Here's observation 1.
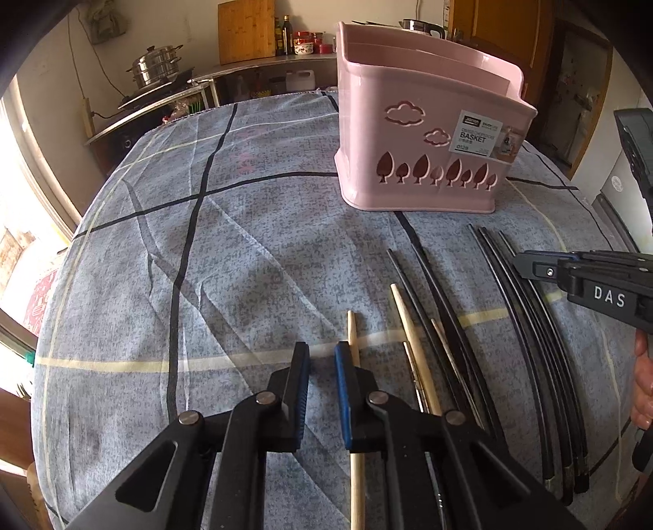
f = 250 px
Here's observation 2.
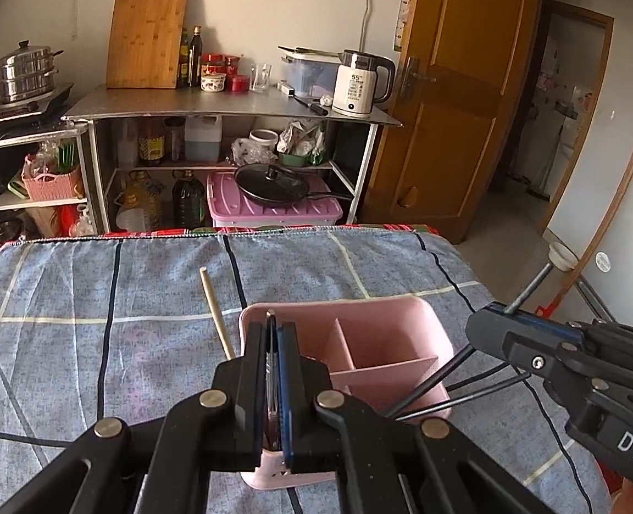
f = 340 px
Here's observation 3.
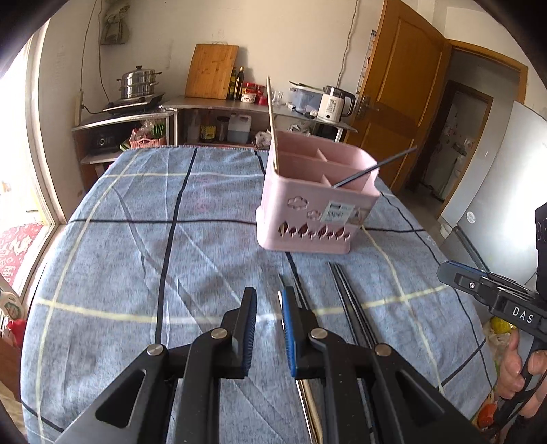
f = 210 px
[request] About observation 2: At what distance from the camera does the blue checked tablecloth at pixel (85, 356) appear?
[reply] around 28.8cm
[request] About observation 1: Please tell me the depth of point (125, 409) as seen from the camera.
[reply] around 10.4cm
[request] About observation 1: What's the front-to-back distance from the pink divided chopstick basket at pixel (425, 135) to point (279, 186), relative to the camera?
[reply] around 6.6cm
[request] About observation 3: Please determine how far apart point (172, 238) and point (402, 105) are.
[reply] around 172.7cm
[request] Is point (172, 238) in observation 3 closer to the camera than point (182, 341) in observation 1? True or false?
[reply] false
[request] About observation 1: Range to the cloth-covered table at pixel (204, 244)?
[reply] around 16.6cm
